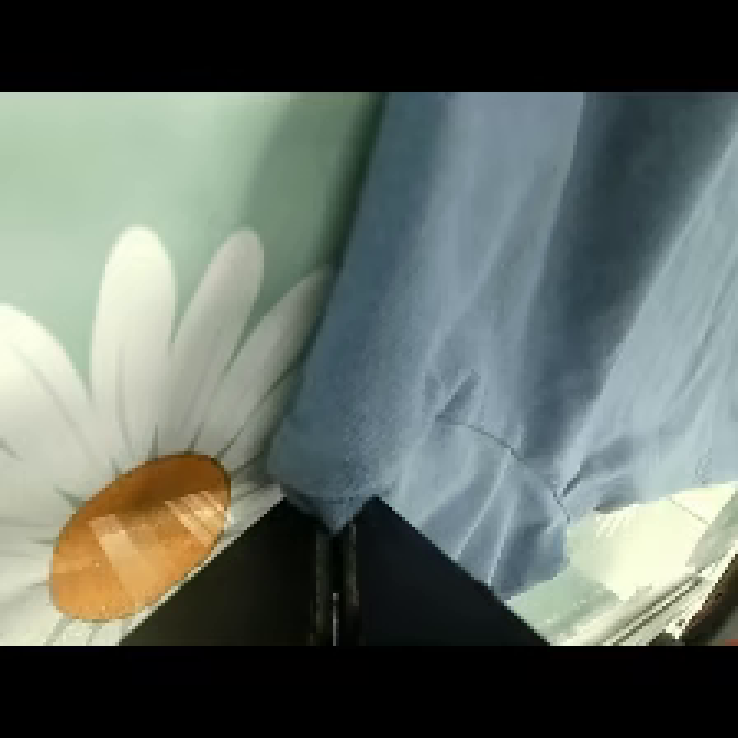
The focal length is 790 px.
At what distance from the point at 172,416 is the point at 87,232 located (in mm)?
40

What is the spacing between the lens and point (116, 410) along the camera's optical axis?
0.422 feet

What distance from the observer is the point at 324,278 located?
145mm

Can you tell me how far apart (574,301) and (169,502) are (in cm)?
11.2

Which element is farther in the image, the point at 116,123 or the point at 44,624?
the point at 44,624

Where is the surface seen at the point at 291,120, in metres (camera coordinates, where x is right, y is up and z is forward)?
(-0.008, 0.040, 0.121)

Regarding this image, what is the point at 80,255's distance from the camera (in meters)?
0.110

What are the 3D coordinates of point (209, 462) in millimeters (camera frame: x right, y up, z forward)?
(-25, -15, 149)

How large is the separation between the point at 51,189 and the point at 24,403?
0.033 meters

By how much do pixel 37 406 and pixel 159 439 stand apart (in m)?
0.025

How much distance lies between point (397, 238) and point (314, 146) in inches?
0.88

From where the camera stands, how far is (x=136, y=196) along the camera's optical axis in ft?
0.364

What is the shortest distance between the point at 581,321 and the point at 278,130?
10.8 cm

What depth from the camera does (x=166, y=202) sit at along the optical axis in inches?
4.50

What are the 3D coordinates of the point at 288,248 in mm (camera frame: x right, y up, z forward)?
(-9, 23, 135)

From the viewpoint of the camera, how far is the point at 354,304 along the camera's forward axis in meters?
0.143

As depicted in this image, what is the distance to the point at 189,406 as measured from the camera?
0.139 m

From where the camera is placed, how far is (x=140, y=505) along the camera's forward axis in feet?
0.470

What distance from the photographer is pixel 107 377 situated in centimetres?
12.4

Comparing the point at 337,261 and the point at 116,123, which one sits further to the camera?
the point at 337,261
